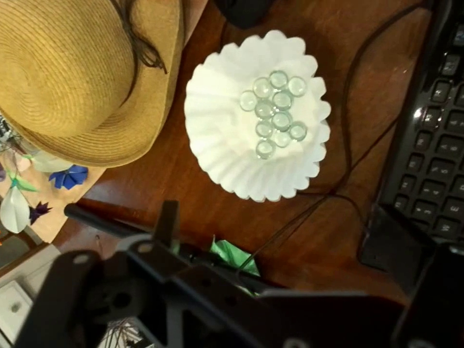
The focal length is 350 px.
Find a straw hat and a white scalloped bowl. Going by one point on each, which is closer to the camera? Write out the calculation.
Straw hat: at (49, 72), depth ≈ 32.1 cm
White scalloped bowl: at (218, 145), depth ≈ 36.8 cm
Comparison: 32.1 < 36.8
Closer: straw hat
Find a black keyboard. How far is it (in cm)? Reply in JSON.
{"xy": [459, 159], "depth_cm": 26.3}
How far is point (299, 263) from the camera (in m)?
0.413
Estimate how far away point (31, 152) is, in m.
0.540
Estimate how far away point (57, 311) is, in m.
0.087
